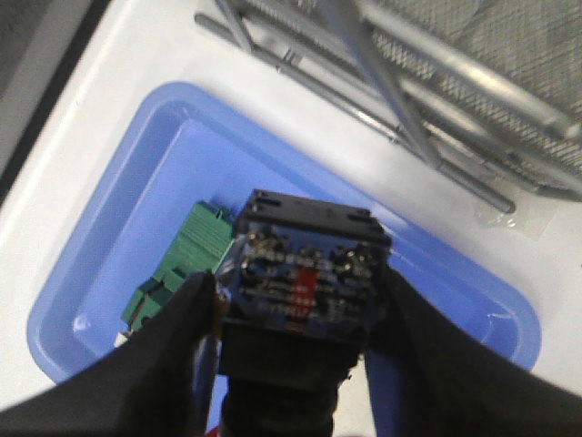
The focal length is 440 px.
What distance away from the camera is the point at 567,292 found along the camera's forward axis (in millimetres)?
300

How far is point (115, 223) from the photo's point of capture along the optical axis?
14.61 inches

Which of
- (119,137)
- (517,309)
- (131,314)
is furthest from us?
(119,137)

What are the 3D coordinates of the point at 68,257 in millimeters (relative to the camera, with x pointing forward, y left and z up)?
(360, 179, -47)

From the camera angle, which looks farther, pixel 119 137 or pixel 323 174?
pixel 119 137

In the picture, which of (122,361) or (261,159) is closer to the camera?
(122,361)

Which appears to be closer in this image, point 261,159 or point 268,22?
point 268,22

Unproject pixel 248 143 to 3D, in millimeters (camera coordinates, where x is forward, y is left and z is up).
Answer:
(331, 32, 41)

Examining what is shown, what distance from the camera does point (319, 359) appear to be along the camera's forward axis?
0.102 m

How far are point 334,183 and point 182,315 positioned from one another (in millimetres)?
226

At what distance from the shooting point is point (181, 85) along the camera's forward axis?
33.9 cm

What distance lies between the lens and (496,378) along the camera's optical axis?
0.070 m

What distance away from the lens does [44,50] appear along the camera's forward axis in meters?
0.374

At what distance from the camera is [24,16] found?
340 millimetres

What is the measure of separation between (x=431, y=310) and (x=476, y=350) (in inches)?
0.59

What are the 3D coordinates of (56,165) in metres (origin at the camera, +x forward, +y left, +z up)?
(0.402, 0.210, 0.030)

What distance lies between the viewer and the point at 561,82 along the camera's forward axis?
142 millimetres

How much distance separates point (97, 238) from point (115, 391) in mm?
329

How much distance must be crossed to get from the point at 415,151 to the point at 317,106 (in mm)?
83

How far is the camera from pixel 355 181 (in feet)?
1.101

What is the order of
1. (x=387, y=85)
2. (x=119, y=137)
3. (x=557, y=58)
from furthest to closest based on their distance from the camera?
(x=119, y=137) → (x=387, y=85) → (x=557, y=58)

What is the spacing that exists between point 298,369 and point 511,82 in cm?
10.5

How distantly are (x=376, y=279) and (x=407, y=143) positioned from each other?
0.222 metres
